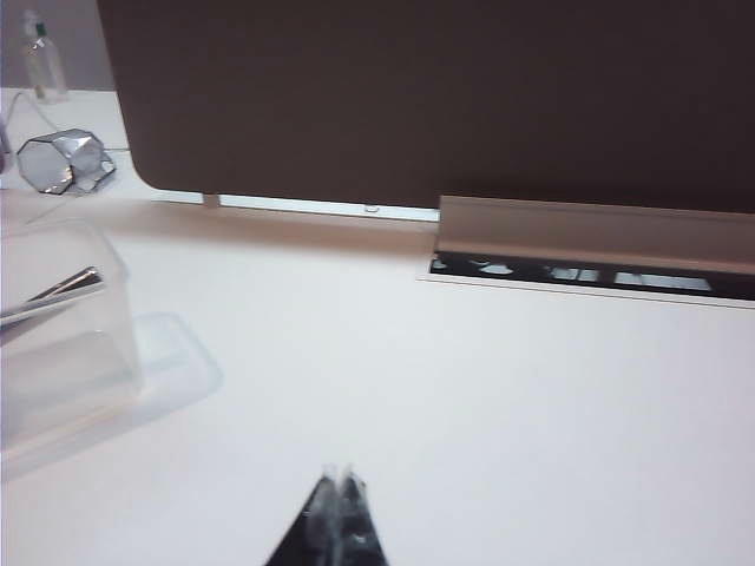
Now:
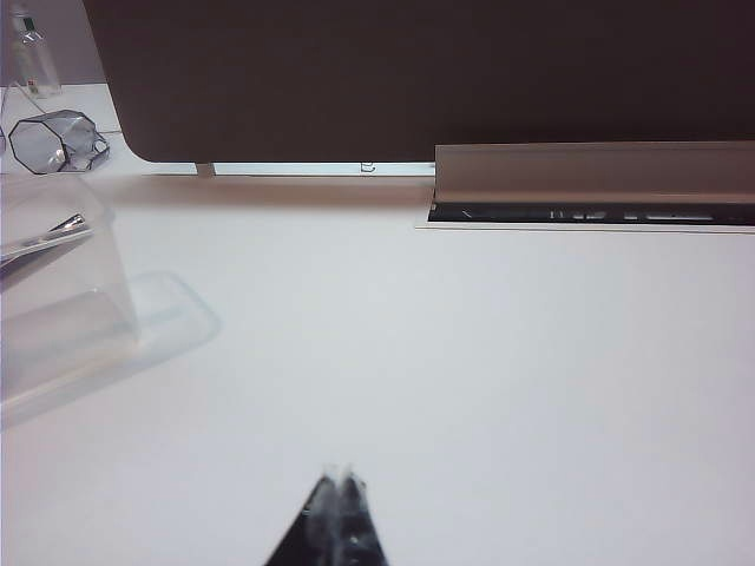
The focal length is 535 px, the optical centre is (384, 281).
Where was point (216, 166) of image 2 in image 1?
[222, 198]
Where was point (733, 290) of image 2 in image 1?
[722, 370]
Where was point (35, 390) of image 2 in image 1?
[38, 440]
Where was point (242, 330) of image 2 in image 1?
[243, 384]
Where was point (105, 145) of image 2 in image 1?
[112, 166]
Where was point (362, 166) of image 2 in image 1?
[366, 207]
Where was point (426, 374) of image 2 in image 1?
[423, 445]
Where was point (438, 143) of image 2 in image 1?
[442, 193]
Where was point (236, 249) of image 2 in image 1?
[240, 291]
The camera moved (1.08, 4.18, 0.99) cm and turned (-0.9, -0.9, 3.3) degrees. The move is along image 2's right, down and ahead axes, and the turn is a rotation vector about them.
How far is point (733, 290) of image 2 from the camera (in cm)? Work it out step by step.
In image 1: (722, 370)
Lens distortion: small
Without the rotation = (722, 370) rotated by (0.9, 0.9, -3.3) degrees = (737, 342)
Parallax in y = 342 - 290 = 52 px
Pixels from centre = 342 - 281 = 61 px
Depth = (focal length * move down - pixels from centre * move ahead) / parallax = (535 * 4.18 - 61 * 0.99) / 52 = (2236.3 - 60.39) / 52 = 2175.91 / 52 = 41.8 cm
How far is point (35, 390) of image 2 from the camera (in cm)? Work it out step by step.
In image 1: (38, 440)
Lens distortion: small
Without the rotation = (38, 440) rotated by (0.9, 0.9, -3.3) degrees = (61, 448)
Parallax in y = 448 - 390 = 58 px
Pixels from centre = 448 - 281 = 167 px
Depth = (focal length * move down - pixels from centre * move ahead) / parallax = (535 * 4.18 - 167 * 0.99) / 58 = (2236.3 - 165.33) / 58 = 2070.97 / 58 = 35.7 cm
